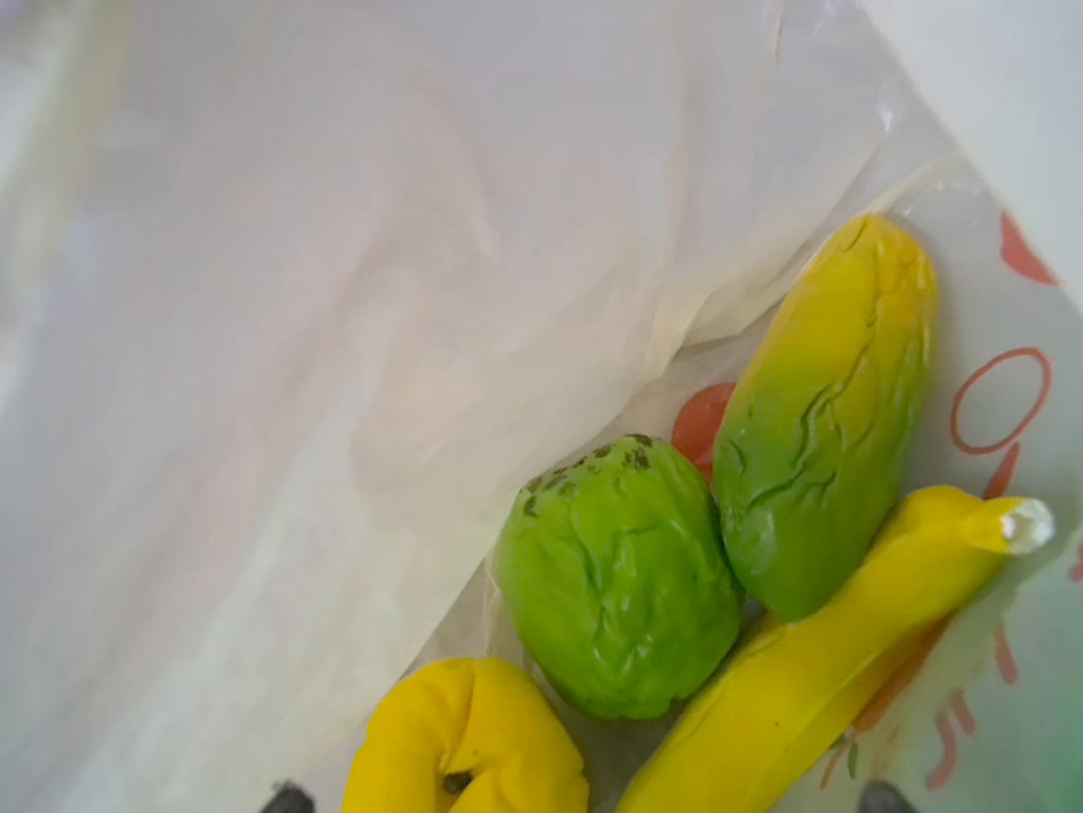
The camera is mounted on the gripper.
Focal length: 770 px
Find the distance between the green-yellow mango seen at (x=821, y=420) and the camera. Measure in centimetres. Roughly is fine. It's 20cm away.
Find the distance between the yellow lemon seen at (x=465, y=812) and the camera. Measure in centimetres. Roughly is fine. It's 19cm away.
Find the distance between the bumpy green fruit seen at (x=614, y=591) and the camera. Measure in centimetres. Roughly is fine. It's 20cm away.
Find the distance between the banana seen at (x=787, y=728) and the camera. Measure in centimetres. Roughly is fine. It's 20cm away.
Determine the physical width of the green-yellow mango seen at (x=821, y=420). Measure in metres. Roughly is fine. It's about 0.05m across.
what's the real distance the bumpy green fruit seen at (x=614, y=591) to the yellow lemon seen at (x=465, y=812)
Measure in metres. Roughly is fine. Roughly 0.06m in a straight line.
